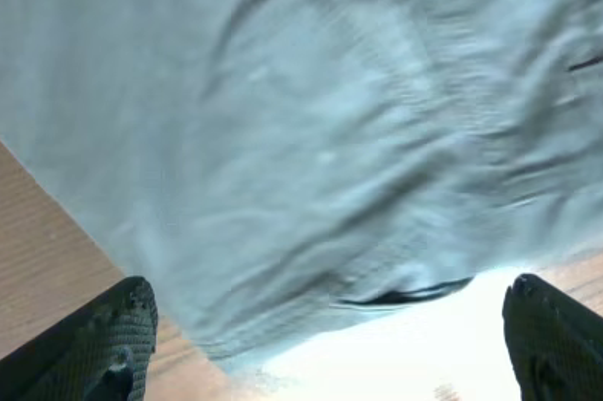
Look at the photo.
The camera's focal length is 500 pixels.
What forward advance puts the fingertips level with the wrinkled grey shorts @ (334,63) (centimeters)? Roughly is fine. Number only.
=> 14
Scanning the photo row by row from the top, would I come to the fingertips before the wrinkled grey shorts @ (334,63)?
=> no
